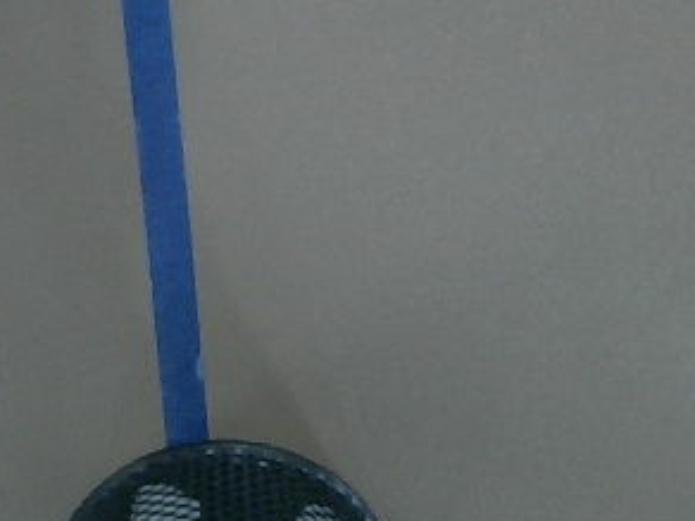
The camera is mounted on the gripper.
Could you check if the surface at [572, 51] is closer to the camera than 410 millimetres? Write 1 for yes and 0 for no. 1
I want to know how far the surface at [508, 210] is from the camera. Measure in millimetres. 248
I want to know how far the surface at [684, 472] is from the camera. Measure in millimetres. 271
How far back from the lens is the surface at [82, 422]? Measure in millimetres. 250
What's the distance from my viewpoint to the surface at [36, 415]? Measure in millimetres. 248
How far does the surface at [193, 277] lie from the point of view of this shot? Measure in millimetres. 243
